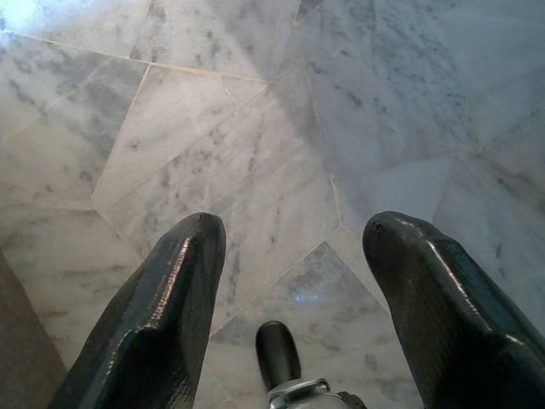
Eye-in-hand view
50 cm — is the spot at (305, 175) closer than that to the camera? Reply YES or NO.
NO.

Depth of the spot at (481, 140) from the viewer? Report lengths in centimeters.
It's roughly 74.4 cm from the lens.

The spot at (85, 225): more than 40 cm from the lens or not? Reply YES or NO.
YES.

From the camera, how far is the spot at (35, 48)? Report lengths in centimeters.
Estimated at 73.1 cm.

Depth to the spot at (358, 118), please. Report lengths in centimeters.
About 72.5 cm from the camera.

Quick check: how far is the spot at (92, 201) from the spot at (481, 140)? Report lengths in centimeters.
The distance is about 82.3 cm.

